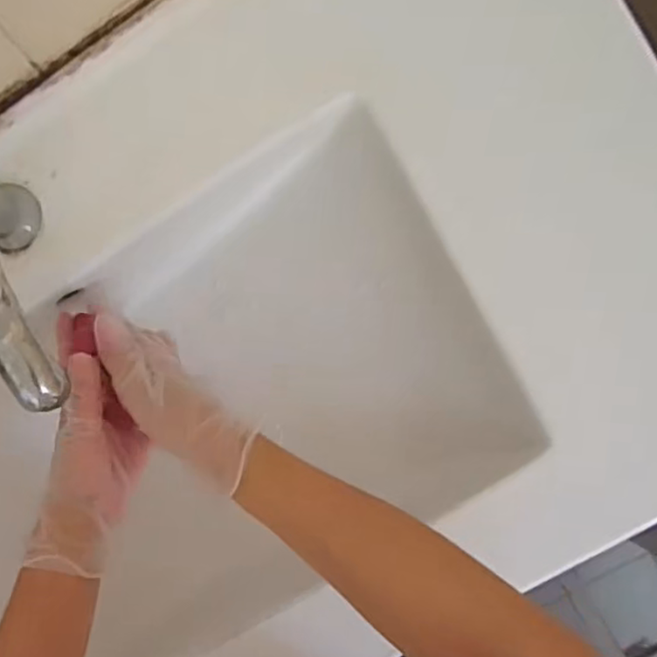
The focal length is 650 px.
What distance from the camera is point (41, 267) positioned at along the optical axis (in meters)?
0.444

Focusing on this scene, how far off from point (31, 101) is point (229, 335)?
0.220m

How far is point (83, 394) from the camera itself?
15.44 inches

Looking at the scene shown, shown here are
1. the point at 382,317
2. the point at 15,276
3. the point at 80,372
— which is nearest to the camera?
the point at 80,372

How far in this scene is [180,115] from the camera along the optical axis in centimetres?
48.0

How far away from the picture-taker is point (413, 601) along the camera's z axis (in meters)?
0.313

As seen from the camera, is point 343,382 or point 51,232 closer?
point 51,232

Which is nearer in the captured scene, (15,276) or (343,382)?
(15,276)

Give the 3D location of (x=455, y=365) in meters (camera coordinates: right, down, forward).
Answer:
(0.084, 0.030, 0.470)

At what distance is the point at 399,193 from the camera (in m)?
0.460

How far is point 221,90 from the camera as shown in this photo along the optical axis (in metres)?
0.488

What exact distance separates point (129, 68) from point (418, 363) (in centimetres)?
28.2

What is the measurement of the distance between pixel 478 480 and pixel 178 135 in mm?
327

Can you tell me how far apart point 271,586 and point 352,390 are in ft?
0.551

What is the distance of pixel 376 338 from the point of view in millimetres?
500

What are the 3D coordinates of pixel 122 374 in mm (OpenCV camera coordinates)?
(-130, 30, 395)

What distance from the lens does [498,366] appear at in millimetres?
452

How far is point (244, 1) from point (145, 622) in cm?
45.0

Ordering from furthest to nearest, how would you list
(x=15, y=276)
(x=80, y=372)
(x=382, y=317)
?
(x=382, y=317)
(x=15, y=276)
(x=80, y=372)

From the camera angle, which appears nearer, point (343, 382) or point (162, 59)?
point (162, 59)

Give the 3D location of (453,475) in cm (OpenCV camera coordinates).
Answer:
(8.9, 11.2, 48.5)

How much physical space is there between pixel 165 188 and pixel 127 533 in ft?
0.870

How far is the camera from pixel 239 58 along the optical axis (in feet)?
1.594
